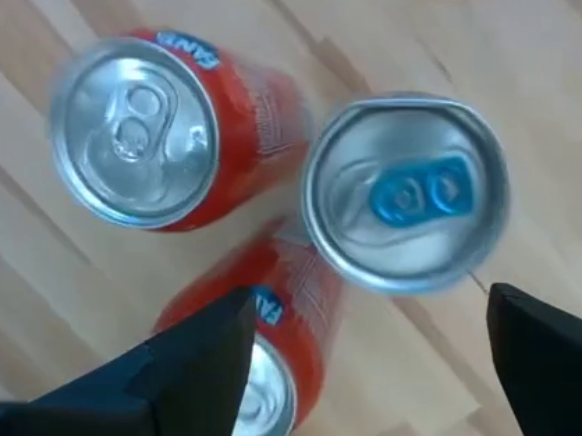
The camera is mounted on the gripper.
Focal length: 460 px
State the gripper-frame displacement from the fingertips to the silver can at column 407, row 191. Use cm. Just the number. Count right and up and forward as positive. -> [0.7, 2.6, 1.5]
